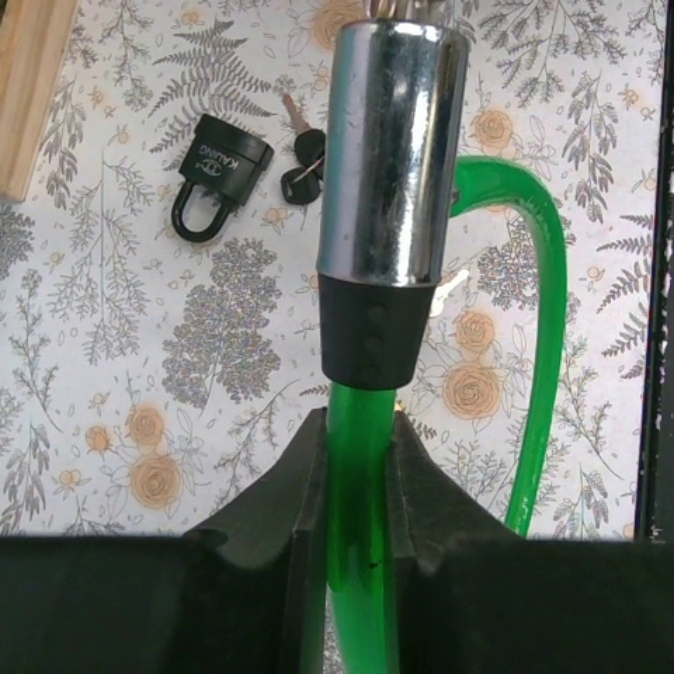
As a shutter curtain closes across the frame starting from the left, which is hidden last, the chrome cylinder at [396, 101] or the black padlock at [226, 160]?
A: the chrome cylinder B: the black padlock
A
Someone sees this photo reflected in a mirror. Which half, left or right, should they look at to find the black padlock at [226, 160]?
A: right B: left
A
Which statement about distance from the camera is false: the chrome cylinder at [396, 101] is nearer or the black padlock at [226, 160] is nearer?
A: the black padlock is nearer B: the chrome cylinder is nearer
A
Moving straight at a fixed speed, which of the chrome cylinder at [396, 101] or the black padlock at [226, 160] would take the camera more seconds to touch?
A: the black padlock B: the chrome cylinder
A
